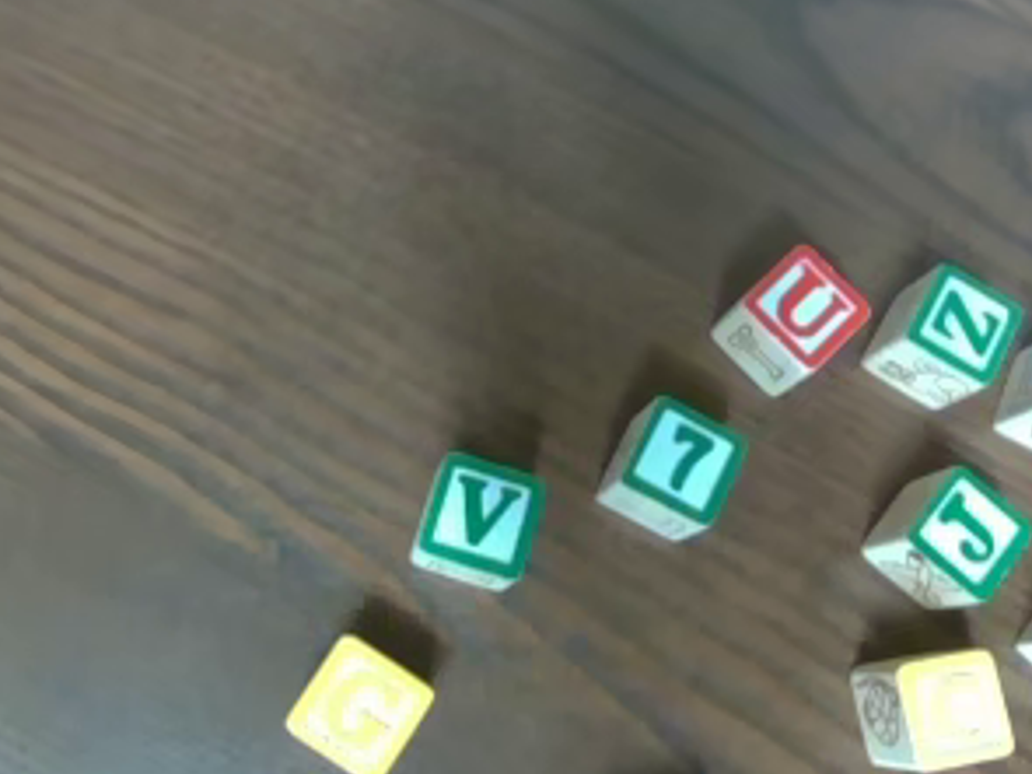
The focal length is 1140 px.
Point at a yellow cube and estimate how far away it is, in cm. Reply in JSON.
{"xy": [358, 705], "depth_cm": 30.4}
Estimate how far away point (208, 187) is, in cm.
36.2
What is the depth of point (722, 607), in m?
0.349
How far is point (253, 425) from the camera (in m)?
0.348
